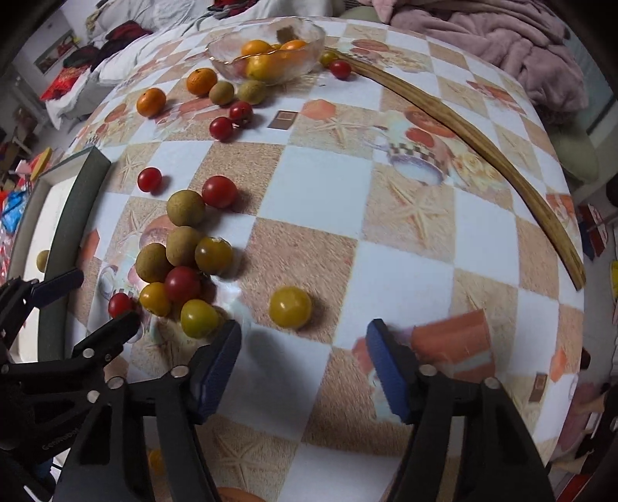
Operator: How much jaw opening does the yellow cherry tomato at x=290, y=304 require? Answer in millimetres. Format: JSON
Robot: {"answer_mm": 21}
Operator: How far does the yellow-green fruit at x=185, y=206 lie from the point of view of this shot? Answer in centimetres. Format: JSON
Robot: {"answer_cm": 13.1}
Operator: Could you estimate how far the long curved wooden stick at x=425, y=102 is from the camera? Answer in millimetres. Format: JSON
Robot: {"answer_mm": 161}
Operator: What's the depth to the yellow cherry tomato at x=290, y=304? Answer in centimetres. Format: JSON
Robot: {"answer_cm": 11.4}
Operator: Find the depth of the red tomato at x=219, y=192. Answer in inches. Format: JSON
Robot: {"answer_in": 5.3}
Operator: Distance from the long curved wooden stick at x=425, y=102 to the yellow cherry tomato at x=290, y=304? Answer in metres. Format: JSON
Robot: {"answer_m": 0.213}
